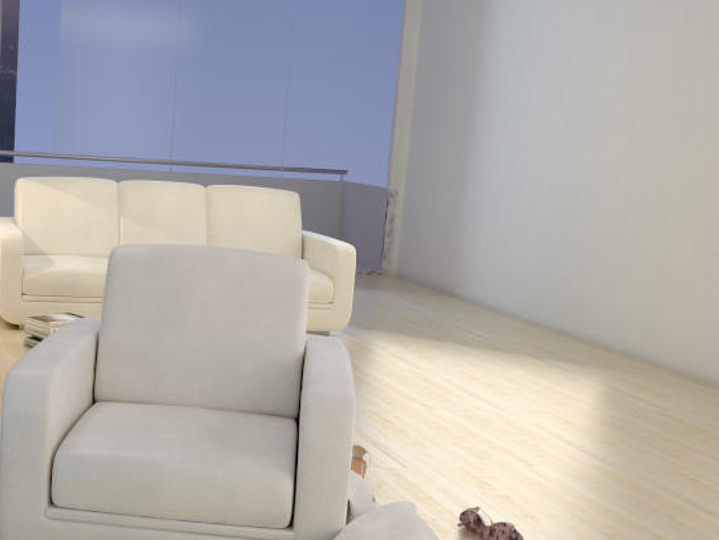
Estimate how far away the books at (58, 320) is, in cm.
635.4
